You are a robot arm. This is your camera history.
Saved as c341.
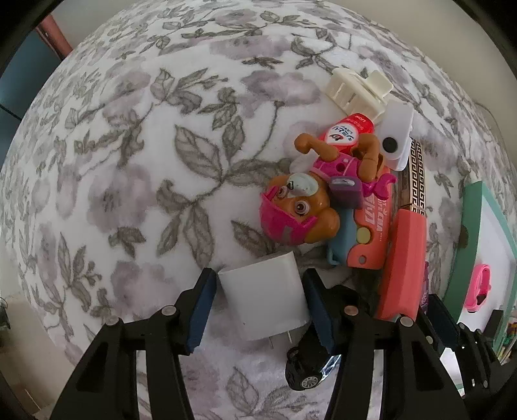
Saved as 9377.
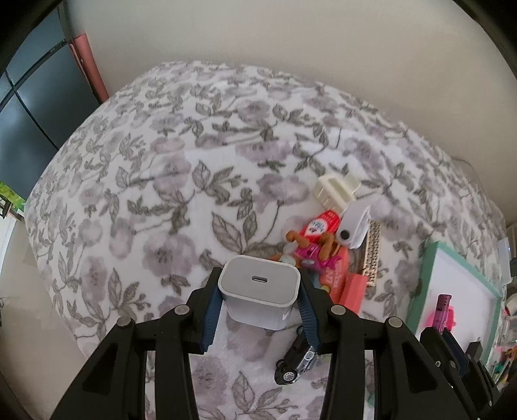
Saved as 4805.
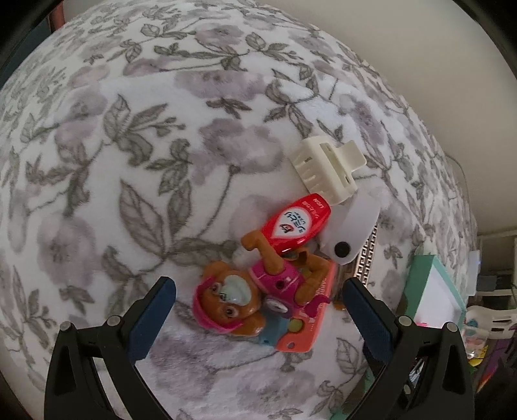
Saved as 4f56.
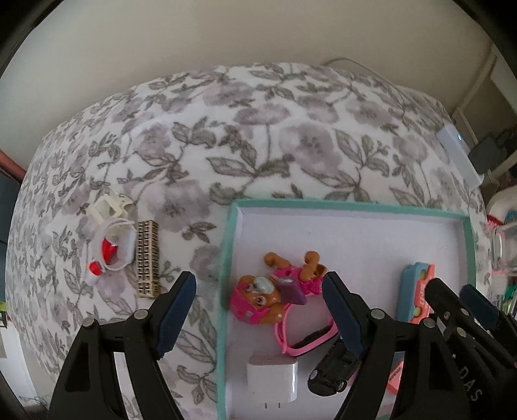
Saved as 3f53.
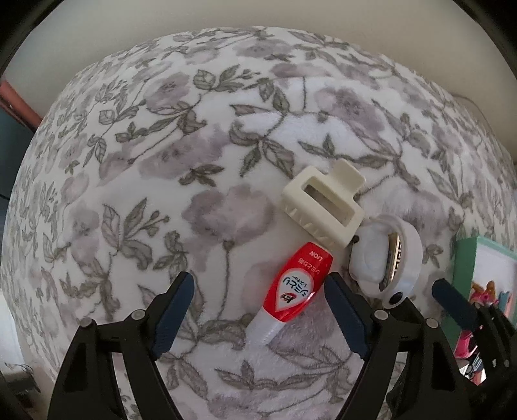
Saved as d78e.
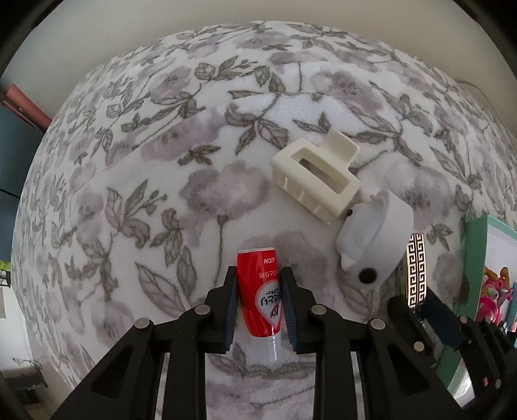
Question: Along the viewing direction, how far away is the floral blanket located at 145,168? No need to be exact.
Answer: Around 15 centimetres.

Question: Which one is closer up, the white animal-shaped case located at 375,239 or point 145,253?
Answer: The white animal-shaped case located at 375,239 is nearer the lens.

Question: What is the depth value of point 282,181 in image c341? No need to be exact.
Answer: Depth: 11 centimetres.

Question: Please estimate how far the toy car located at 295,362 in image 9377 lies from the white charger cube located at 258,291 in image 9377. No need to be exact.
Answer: About 12 centimetres.

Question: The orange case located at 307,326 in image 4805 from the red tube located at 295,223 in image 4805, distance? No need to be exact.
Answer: About 7 centimetres.

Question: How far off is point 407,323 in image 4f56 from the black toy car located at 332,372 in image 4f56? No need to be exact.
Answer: approx 10 centimetres

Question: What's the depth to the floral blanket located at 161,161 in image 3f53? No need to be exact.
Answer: Somewhere near 14 centimetres.

